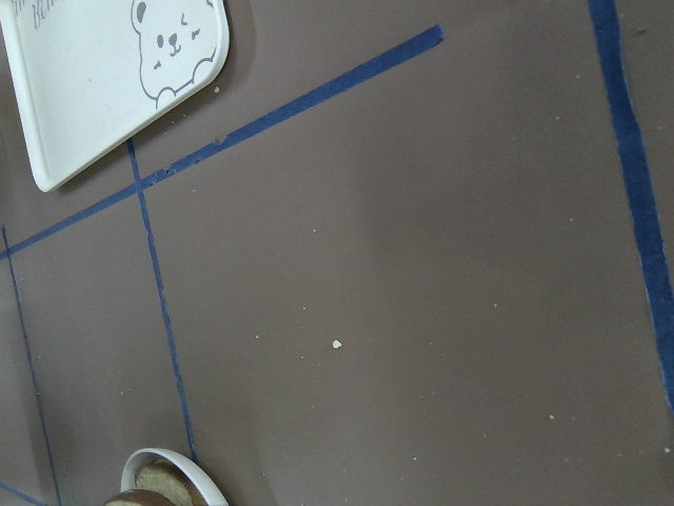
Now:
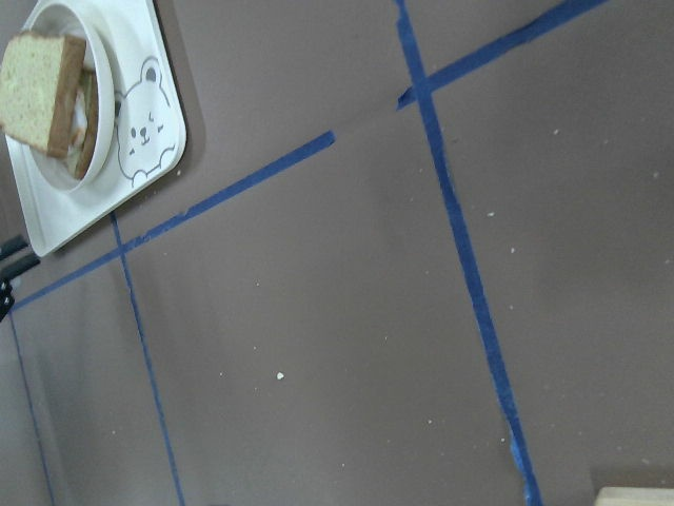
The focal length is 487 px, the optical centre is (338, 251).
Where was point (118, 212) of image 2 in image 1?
[137, 140]
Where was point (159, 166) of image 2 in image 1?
[192, 81]
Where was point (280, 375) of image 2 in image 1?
[337, 344]
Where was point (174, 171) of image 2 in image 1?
[210, 87]
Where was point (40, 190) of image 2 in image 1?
[45, 114]
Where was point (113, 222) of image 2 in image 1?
[130, 153]
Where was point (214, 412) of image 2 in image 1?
[246, 382]
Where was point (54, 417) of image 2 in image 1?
[54, 373]
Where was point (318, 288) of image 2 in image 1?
[400, 237]
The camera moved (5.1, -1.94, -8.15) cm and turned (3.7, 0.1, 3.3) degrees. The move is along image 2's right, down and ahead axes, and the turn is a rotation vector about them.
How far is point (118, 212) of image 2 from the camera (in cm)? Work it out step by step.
Match in image 1: (137, 140)
Lens distortion: small
With the camera's turn undone = (137, 140) rotated by (-3.7, -0.1, -3.3) degrees = (133, 184)
Parallax in y = 184 - 212 = -28 px
Pixels from centre = 184 - 251 = -67 px
Depth = (focal length * move down - pixels from centre * move ahead) / parallax = (487 * (-1.94) - (-67) * (-8.15)) / (-28) = (-944.78 - 546.05) / (-28) = -1490.83 / (-28) = 53.2 cm
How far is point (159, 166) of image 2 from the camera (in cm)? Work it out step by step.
Match in image 1: (192, 81)
Lens distortion: small
With the camera's turn undone = (192, 81) rotated by (-3.7, -0.1, -3.3) degrees = (185, 124)
Parallax in y = 124 - 166 = -42 px
Pixels from centre = 124 - 251 = -127 px
Depth = (focal length * move down - pixels from centre * move ahead) / parallax = (487 * (-1.94) - (-127) * (-8.15)) / (-42) = (-944.78 - 1035.05) / (-42) = -1979.83 / (-42) = 47.1 cm
